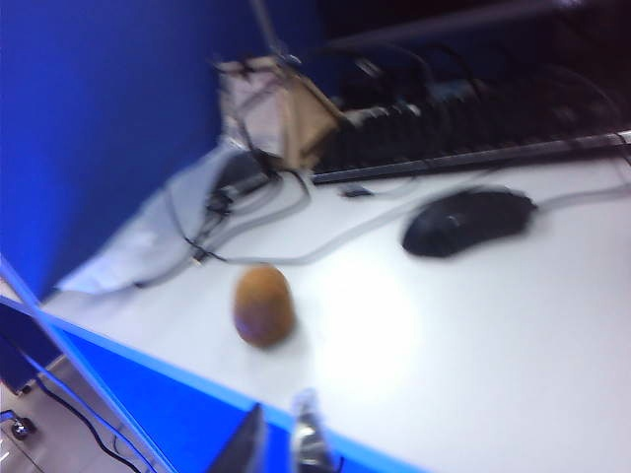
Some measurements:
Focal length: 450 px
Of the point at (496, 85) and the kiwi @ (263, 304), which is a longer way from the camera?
The point at (496, 85)
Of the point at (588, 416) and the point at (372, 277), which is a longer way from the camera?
The point at (372, 277)
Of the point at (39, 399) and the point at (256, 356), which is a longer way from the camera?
The point at (39, 399)
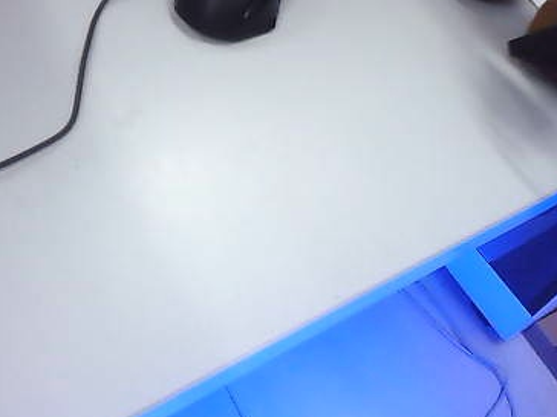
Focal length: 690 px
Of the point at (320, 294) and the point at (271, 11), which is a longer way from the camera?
The point at (271, 11)
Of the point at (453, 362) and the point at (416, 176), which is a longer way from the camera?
The point at (453, 362)
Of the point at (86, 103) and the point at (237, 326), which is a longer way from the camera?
The point at (86, 103)
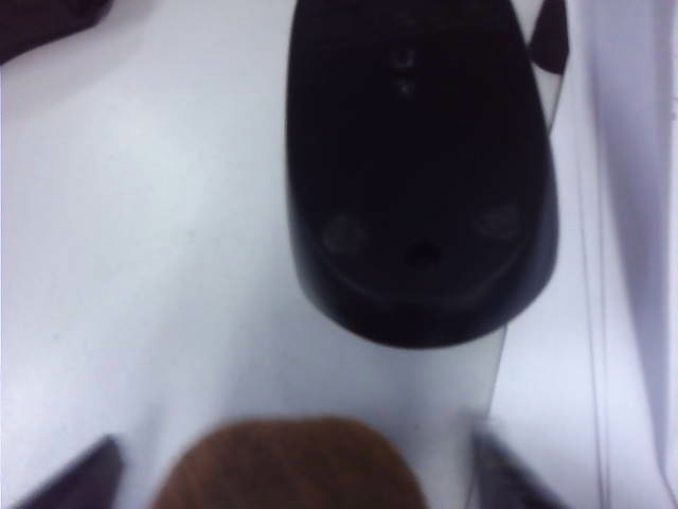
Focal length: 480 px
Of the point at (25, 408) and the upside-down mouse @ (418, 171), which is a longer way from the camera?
The point at (25, 408)
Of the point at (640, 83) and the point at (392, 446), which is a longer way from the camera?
The point at (640, 83)
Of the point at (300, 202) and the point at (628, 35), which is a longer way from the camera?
The point at (628, 35)
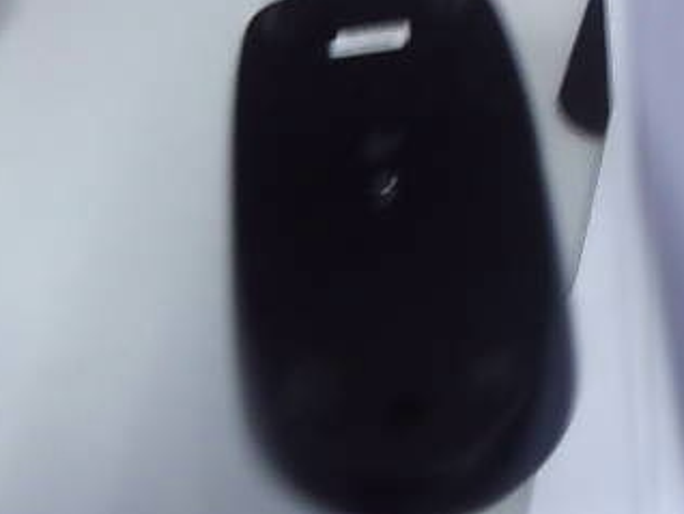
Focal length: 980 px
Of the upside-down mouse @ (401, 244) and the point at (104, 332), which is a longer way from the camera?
The point at (104, 332)
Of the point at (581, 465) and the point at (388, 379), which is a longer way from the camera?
The point at (581, 465)
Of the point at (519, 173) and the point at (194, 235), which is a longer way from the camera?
The point at (194, 235)
